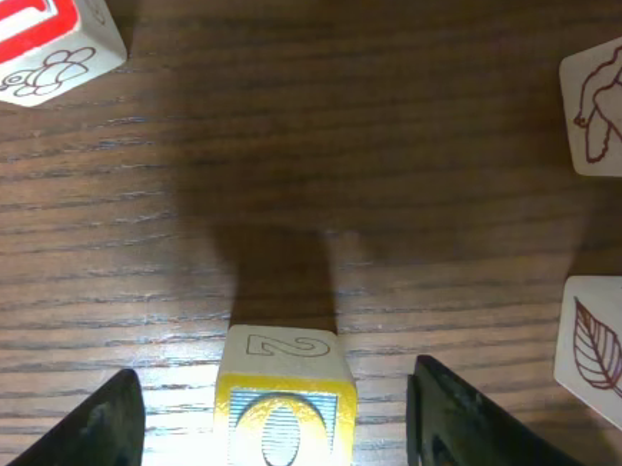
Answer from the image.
Distance of pixel x=99, y=370 relative to pixel x=385, y=399? Answer in centimetres.
8.0 cm
Taking depth into account, what's the distance between pixel x=242, y=195 and pixel x=326, y=82? Answer in centimetres.
3.5 cm
Estimate the true distance between pixel x=119, y=12 and pixel x=153, y=80. Answer in centimetres.
1.8 cm
